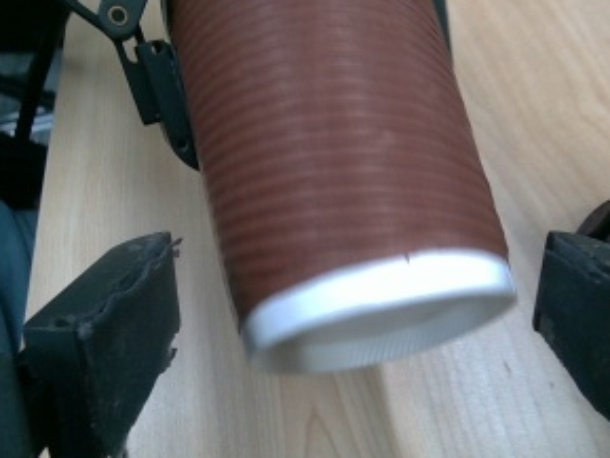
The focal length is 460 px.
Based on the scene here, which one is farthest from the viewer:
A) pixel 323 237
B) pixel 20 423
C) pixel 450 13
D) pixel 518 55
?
pixel 450 13

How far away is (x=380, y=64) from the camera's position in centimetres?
9.2

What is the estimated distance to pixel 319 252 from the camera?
8.4cm

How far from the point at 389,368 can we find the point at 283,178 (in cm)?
12.5

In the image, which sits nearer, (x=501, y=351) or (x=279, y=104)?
(x=279, y=104)

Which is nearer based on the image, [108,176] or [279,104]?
[279,104]

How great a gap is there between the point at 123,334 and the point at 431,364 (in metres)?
0.15

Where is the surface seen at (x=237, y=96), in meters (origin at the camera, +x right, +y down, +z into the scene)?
(-0.014, -0.028, 0.097)

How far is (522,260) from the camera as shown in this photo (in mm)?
204

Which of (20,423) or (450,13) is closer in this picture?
(20,423)

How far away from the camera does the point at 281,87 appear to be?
0.09 m

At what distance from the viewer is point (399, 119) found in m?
0.09

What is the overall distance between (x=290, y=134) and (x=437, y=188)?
31 millimetres

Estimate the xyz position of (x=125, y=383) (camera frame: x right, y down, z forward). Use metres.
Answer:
(-0.027, 0.023, 0.070)

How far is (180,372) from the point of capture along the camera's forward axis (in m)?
0.20

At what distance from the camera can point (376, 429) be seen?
0.573 feet

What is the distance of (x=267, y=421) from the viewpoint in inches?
7.16

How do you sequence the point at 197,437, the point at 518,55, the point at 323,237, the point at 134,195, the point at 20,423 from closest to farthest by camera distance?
the point at 20,423 → the point at 323,237 → the point at 197,437 → the point at 134,195 → the point at 518,55

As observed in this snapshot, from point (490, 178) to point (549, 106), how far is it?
0.206 ft

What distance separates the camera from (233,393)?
18.9cm

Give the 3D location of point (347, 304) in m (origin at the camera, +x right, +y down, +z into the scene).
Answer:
(0.007, 0.013, 0.081)

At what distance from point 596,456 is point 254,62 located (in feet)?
0.58
